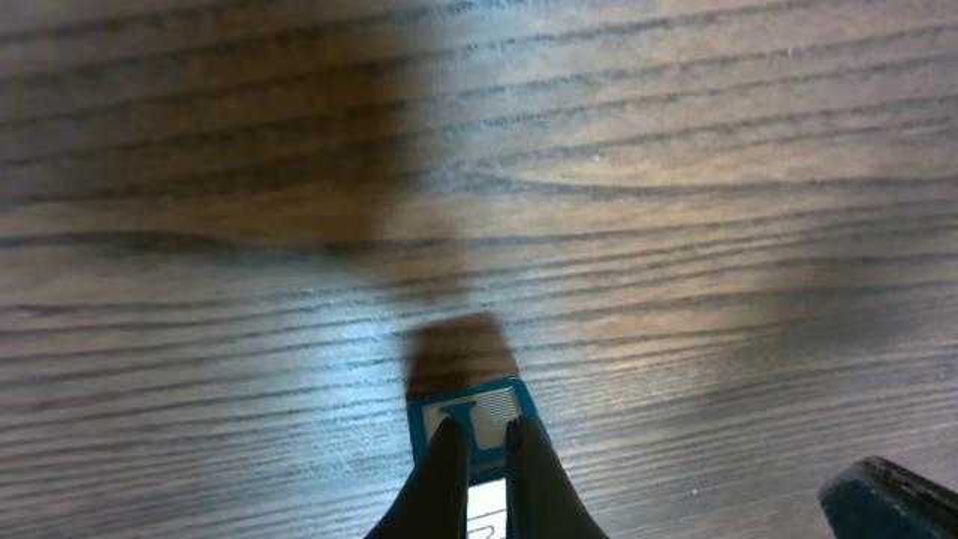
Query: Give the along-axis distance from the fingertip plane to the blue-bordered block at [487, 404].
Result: It's 19mm.
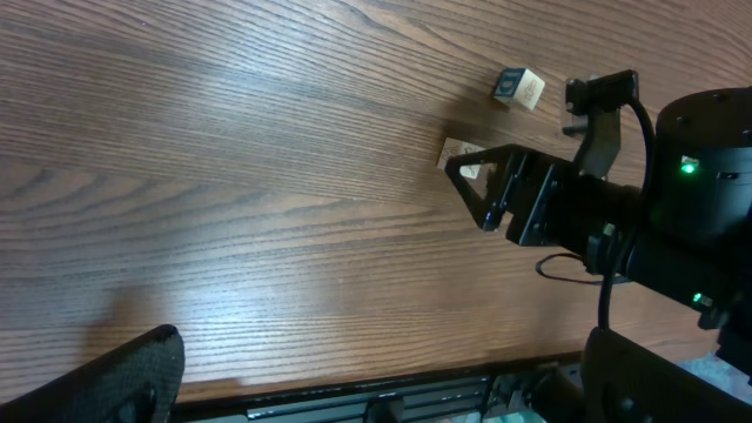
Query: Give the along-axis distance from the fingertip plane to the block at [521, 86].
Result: It's 301mm.
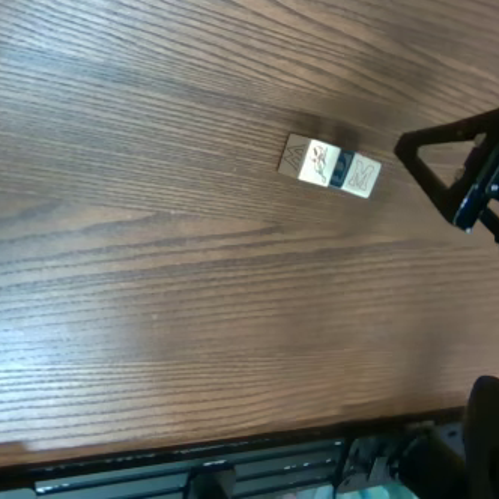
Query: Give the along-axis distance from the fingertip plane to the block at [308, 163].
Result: It's 267mm.
